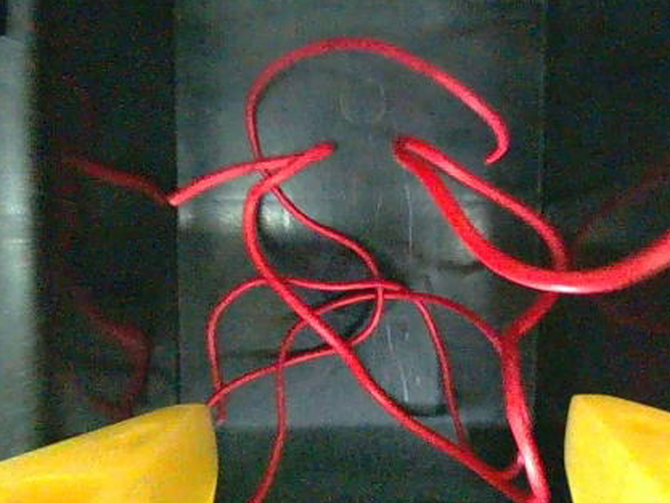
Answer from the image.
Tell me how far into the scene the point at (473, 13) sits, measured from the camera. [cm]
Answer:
Roughly 16 centimetres from the viewpoint.
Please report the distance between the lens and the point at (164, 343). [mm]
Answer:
Estimated at 160 millimetres.
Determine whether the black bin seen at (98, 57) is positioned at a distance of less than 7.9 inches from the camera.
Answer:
yes
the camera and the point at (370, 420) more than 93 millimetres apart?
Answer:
yes
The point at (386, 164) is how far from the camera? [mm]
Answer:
Depth: 167 millimetres.
